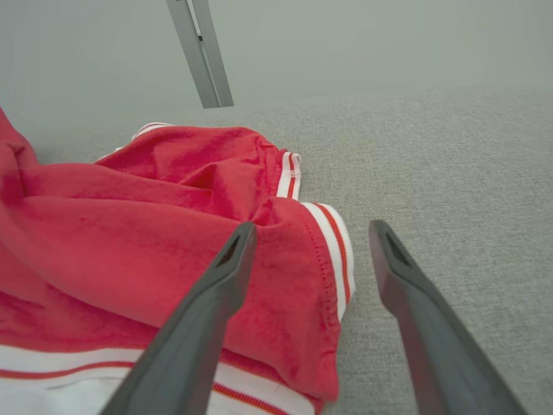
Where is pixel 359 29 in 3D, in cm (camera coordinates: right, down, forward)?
(17.1, -36.6, 56.4)

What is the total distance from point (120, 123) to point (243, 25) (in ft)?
1.168

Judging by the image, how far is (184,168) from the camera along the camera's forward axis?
206 millimetres

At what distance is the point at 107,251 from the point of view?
14.4 cm

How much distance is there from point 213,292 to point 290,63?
2.099ft

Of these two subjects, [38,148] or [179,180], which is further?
[38,148]

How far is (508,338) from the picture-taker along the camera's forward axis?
11.8 centimetres

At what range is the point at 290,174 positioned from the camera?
8.44 inches

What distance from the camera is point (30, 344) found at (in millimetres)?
142

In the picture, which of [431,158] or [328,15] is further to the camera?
[328,15]

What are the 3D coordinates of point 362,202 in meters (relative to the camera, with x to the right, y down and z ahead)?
(0.060, -0.004, 0.195)

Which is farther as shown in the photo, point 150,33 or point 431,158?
point 150,33

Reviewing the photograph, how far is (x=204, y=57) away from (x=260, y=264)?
0.635m

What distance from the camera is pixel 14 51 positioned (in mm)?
642

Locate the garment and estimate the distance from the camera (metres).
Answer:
(106, 230), 0.149 metres

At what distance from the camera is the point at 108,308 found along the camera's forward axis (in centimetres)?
13.3

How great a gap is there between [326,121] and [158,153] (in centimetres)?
17.2

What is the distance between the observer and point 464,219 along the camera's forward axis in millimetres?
170
